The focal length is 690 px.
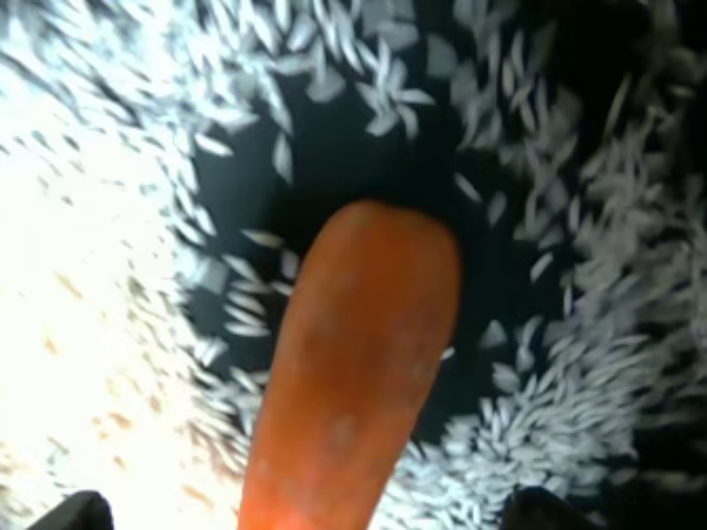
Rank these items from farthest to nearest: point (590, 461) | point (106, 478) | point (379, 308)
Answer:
point (590, 461)
point (106, 478)
point (379, 308)

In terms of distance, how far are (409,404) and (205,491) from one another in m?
0.052

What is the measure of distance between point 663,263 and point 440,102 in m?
0.061

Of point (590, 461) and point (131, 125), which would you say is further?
point (590, 461)

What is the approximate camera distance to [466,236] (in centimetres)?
14.0

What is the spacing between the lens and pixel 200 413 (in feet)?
0.456

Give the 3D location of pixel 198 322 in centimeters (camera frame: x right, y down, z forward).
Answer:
(-3.1, 1.1, 13.4)

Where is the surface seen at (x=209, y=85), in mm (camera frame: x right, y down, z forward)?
(-26, -32, 123)

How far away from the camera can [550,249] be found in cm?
14.5

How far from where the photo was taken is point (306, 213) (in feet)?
0.433

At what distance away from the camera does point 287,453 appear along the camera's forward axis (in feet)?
0.404

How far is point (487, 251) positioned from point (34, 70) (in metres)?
0.092

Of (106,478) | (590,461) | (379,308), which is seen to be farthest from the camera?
(590,461)

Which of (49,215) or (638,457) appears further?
(638,457)

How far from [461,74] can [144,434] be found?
0.313 ft

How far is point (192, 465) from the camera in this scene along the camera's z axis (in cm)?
14.1

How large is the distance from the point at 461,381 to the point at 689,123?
0.070 metres

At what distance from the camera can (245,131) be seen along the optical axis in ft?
0.414

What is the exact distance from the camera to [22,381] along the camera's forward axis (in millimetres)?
130

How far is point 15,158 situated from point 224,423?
6.5 cm

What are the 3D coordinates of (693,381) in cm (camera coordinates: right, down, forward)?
(7.8, 2.7, 16.1)

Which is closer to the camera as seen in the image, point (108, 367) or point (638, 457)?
point (108, 367)

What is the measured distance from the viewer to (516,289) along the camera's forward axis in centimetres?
14.6
